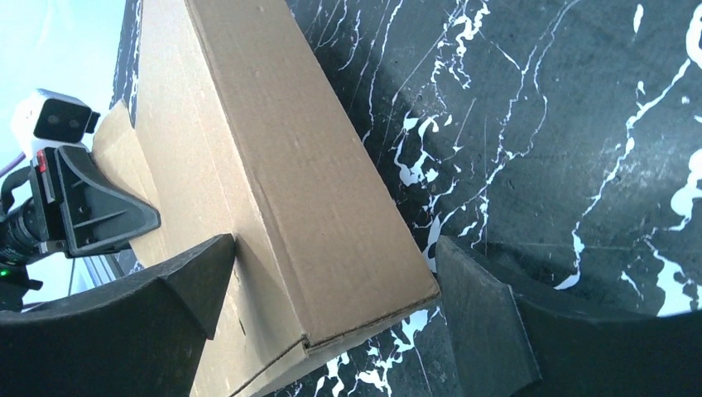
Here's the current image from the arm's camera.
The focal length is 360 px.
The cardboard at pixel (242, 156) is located 0.051 m from the end effector's fingertips.
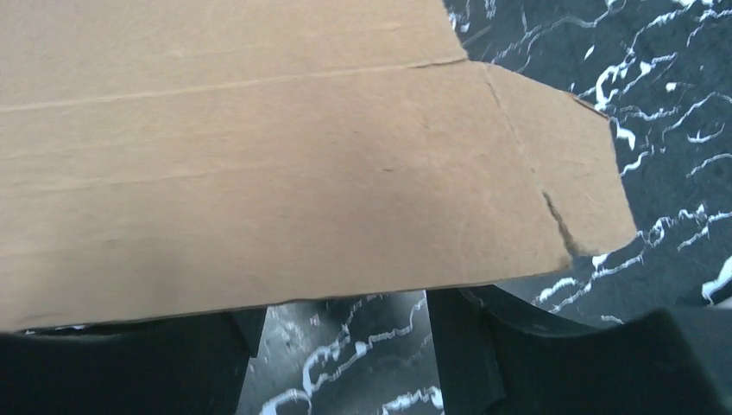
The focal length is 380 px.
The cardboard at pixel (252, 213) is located 0.074 m from the end effector's fingertips.
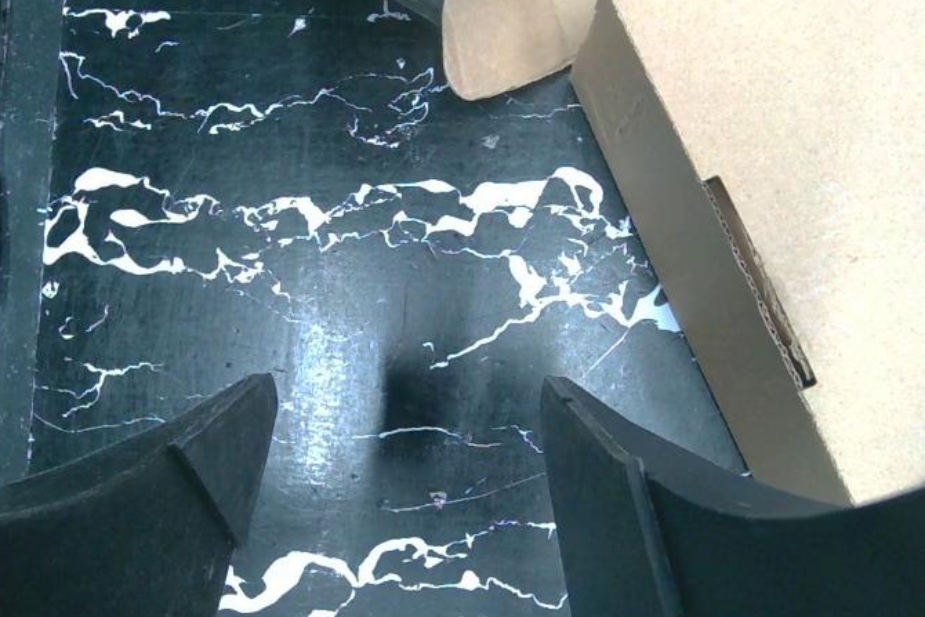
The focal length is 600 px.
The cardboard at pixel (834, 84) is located 0.136 m from the end effector's fingertips.
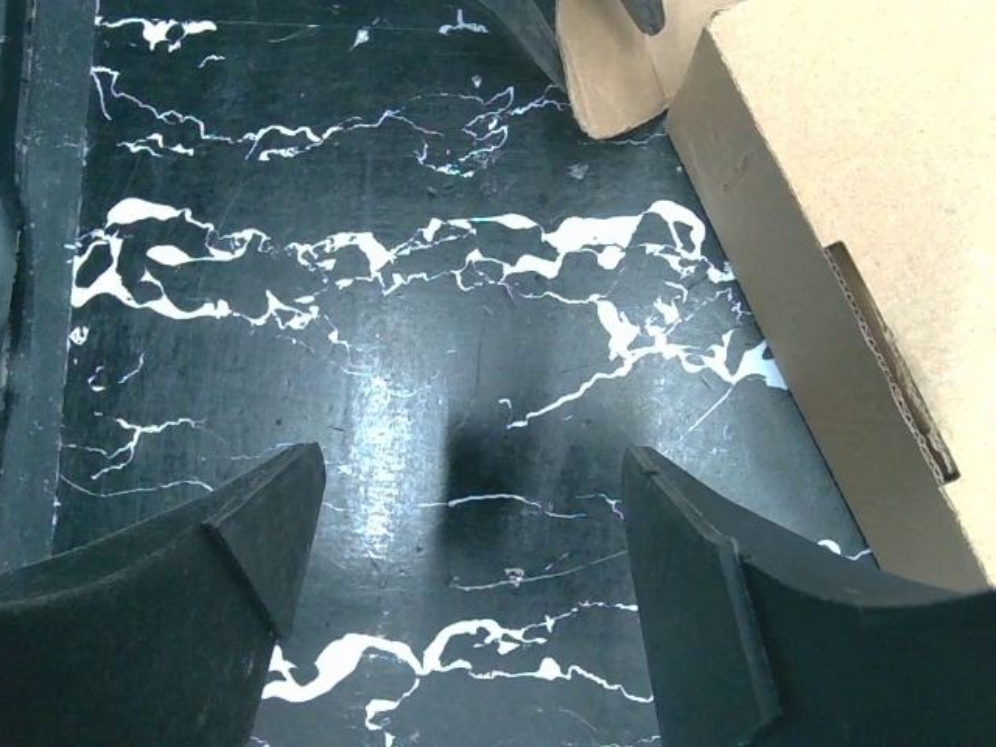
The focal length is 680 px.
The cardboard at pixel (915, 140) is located 0.125 m from the end effector's fingertips.
